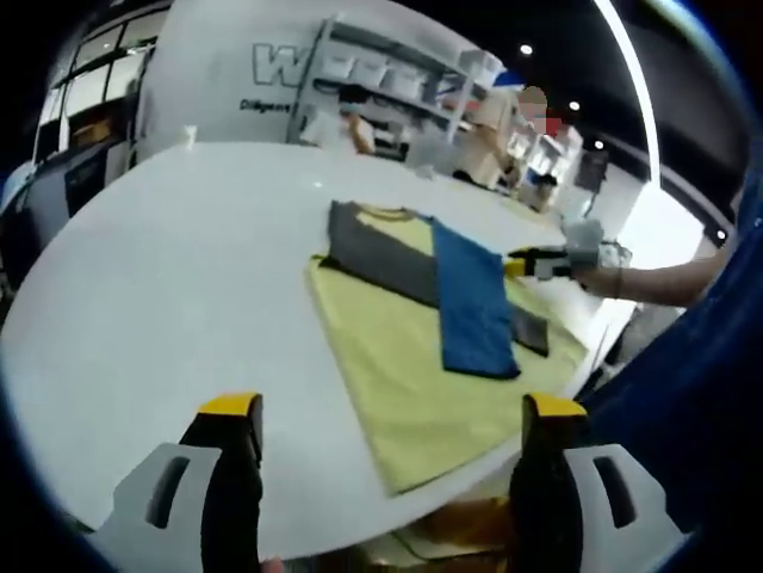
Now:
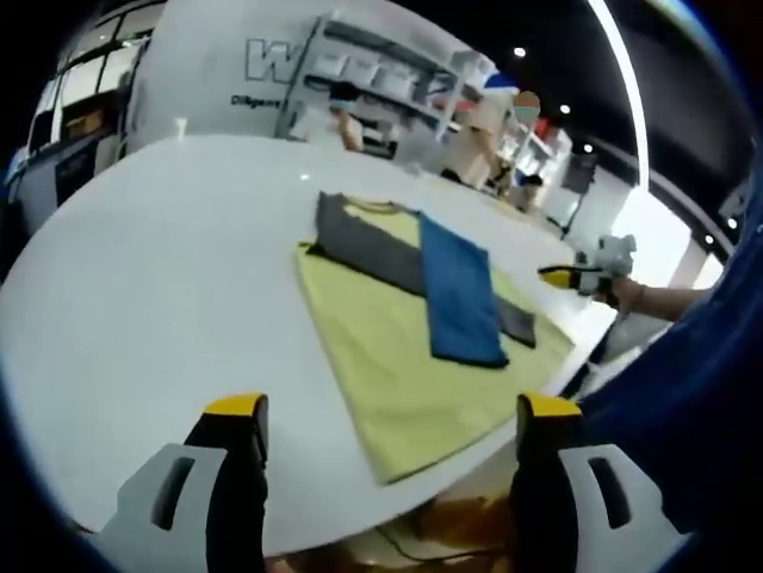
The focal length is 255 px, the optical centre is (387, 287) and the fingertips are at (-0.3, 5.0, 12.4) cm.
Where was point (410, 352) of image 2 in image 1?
[423, 366]
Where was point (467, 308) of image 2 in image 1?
[480, 317]
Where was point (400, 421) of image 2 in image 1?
[412, 433]
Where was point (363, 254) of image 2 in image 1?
[376, 265]
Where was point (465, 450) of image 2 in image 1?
[476, 461]
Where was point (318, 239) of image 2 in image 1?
[331, 250]
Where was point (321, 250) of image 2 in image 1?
[334, 262]
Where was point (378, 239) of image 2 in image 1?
[391, 248]
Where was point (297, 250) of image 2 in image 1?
[310, 263]
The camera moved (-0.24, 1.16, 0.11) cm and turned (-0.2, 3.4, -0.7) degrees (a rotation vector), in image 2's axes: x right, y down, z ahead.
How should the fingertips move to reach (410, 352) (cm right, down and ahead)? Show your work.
In image 1: (423, 366)
Lens distortion: too large to triangulate
Estimated depth ≈ 21.4 cm
Right of the camera ≈ 2.0 cm
Down from the camera ≈ 5.6 cm
Offset = (right, down, depth) - fingertips = (2.0, 5.6, 21.4) - (-0.3, 5.0, 12.4) = (2.3, 0.6, 9.0) cm
Between the fingers? no
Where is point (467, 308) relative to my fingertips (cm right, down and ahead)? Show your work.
In image 1: (480, 317)
Lens distortion: small
Without the rotation = (480, 317) rotated by (0.2, -3.4, 0.7) degrees = (463, 317)
Disparity in y = 317 - 308 = 9 px, too small to triangulate
Estimated depth ≈ 29.7 cm
Right of the camera ≈ 9.7 cm
Down from the camera ≈ 2.6 cm
Offset = (right, down, depth) - fingertips = (9.7, 2.6, 29.7) - (-0.3, 5.0, 12.4) = (10.0, -2.4, 17.3) cm
Between the fingers? no
